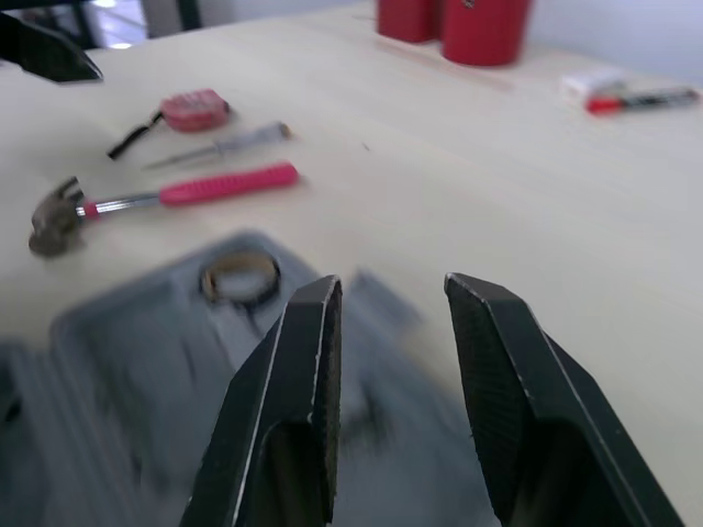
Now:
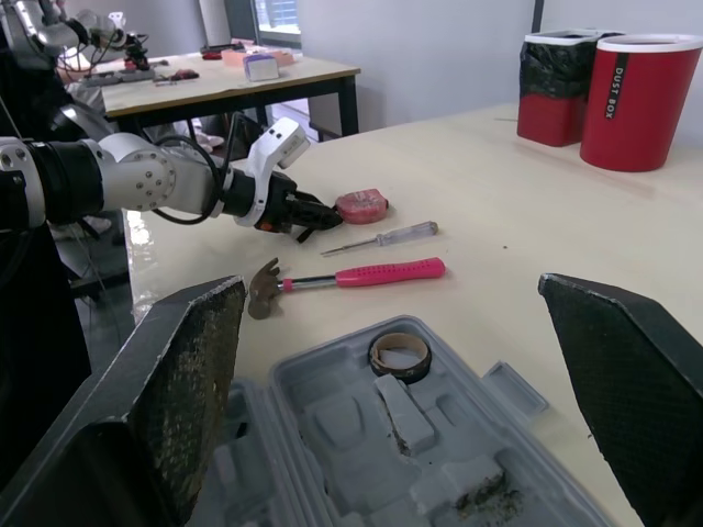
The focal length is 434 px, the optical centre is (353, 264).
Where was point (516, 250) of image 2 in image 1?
[378, 150]
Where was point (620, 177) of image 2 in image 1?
[478, 74]
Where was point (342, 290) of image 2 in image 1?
[167, 210]
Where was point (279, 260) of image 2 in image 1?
[80, 181]
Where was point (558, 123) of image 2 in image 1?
[416, 16]
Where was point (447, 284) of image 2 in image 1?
[301, 192]
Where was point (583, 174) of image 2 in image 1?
[444, 71]
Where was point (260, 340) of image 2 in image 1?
[51, 285]
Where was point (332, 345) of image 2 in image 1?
[148, 277]
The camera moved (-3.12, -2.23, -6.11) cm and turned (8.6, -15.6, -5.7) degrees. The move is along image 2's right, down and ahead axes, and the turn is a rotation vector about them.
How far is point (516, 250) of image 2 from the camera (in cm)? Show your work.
Match in image 1: (378, 150)
Lens distortion: small
With the camera's turn undone = (378, 150) rotated by (-8.6, 15.6, 5.7) degrees = (508, 222)
Parallax in y = 222 - 250 = -28 px
Pixels from centre = 222 - 264 = -42 px
Depth = (focal length × move down - pixels from centre × move ahead) / parallax = (434 × (-2.23) - (-42) × (-6.11)) / (-28) = (-967.82 - 256.62) / (-28) = -1224.44 / (-28) = 43.7 cm
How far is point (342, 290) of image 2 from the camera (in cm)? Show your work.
Match in image 1: (167, 210)
Lens distortion: small
With the camera's turn undone = (167, 210) rotated by (-8.6, 15.6, 5.7) degrees = (299, 266)
Parallax in x = 299 - 342 = -43 px
Pixels from centre = 299 - 353 = -54 px
Depth = (focal length × move right - pixels from centre × move ahead) / parallax = (434 × (-3.12) - (-54) × (-6.11)) / (-43) = (-1354.08 - 329.94) / (-43) = -1684.02 / (-43) = 39.2 cm
